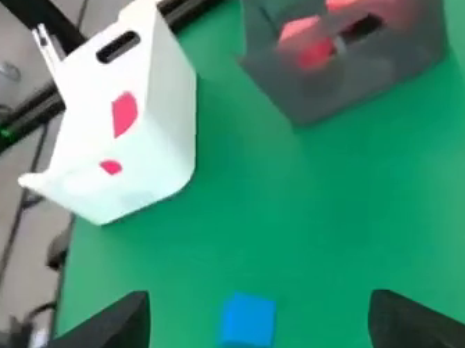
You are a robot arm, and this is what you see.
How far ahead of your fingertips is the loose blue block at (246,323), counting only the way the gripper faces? The loose blue block at (246,323) is 13.1 cm ahead.
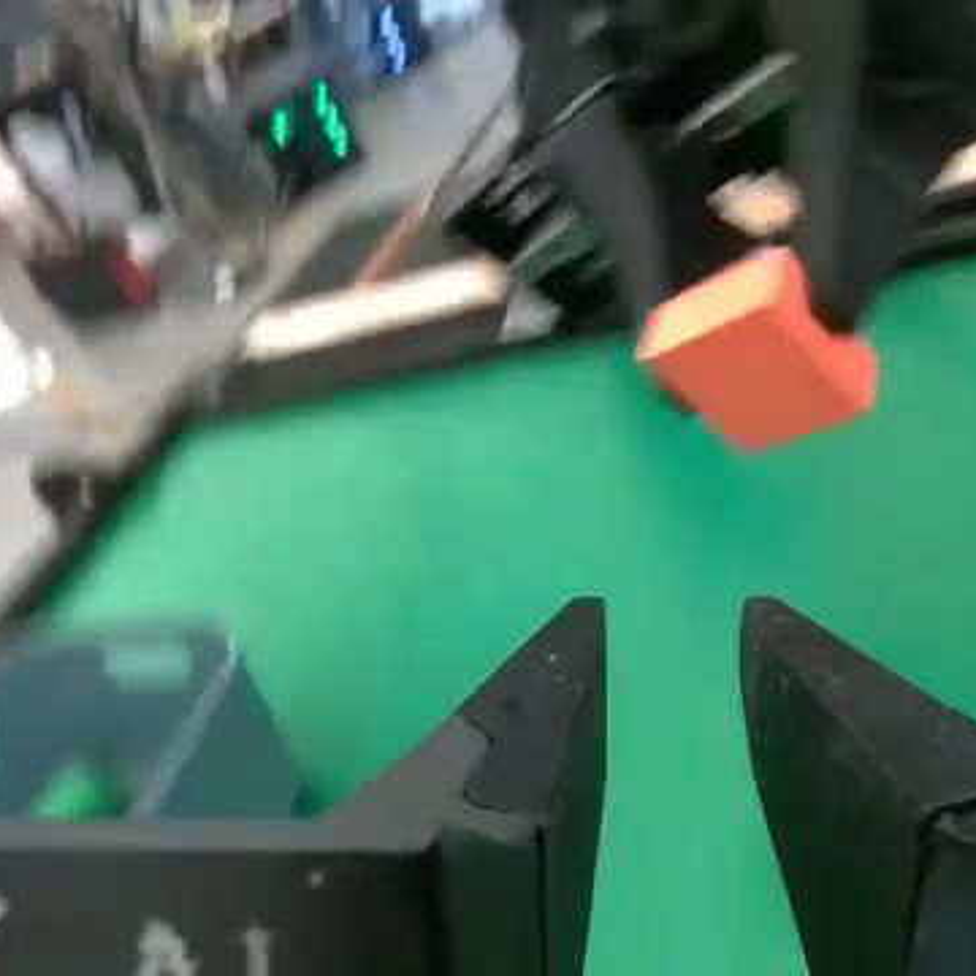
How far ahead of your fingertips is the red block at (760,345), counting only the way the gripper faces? The red block at (760,345) is 5.9 cm ahead.
